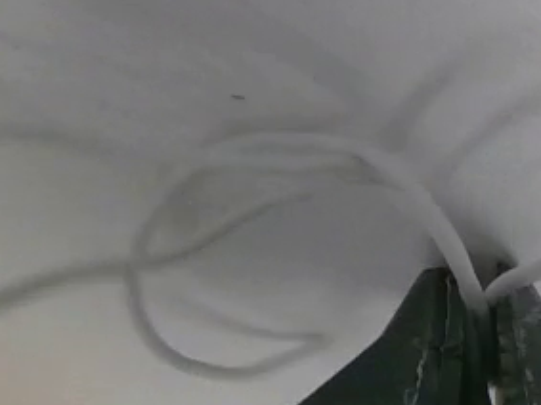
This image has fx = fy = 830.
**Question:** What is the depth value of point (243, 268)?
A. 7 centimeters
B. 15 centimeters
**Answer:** B

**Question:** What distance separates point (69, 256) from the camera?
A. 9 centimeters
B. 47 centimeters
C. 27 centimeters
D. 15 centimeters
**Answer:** D

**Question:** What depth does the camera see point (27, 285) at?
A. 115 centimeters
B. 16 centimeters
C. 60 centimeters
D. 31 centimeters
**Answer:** B

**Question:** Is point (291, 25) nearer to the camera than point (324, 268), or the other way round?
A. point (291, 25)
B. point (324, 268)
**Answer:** A

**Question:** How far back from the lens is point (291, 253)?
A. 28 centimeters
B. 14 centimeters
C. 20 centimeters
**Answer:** B

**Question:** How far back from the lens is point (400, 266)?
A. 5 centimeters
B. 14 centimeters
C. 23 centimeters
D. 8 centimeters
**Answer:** B

